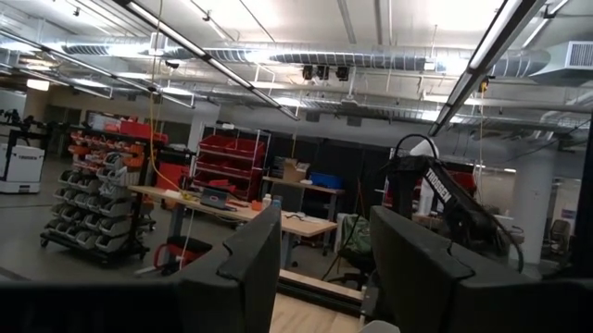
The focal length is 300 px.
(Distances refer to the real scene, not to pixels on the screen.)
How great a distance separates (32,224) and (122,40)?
2.783 metres

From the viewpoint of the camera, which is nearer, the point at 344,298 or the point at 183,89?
the point at 344,298

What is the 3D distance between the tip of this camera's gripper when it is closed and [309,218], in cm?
277.2

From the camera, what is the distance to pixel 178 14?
12.557ft

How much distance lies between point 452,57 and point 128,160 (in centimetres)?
355.9

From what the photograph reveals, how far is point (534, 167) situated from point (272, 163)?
167.47 inches

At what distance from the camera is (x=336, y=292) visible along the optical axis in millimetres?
852

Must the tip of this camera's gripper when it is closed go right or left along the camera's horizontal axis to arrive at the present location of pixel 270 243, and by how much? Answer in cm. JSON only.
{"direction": "left", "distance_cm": 1.8}

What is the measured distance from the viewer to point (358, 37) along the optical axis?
3.631 meters

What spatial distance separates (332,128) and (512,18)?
3.489 meters

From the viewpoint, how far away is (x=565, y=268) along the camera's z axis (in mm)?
628

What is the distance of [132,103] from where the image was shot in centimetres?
547.8

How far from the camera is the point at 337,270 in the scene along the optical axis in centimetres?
350.5

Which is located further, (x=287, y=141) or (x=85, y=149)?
(x=287, y=141)

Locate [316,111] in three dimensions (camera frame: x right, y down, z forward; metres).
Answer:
(0.319, -1.036, 5.369)

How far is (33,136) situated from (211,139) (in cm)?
288.1

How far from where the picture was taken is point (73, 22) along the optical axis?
4.547 meters

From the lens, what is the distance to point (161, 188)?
304.8 cm

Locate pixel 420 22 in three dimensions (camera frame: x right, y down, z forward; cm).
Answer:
(129.8, -156.9, 317.6)

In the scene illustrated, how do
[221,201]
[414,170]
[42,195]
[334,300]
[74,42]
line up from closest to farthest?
1. [414,170]
2. [334,300]
3. [221,201]
4. [74,42]
5. [42,195]

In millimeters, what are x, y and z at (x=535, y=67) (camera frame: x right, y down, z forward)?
(2338, -1004, 2931)

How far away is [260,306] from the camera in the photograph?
0.243 ft

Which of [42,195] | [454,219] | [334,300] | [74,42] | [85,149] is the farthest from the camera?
[42,195]

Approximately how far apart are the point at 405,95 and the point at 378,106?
0.437 m

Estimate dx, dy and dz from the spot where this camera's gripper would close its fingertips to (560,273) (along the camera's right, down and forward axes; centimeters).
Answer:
(54.8, 20.3, 52.4)

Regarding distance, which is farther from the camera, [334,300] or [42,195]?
[42,195]

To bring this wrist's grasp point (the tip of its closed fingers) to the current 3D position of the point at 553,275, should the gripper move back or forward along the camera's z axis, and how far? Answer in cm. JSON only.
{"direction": "forward", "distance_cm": 53.5}
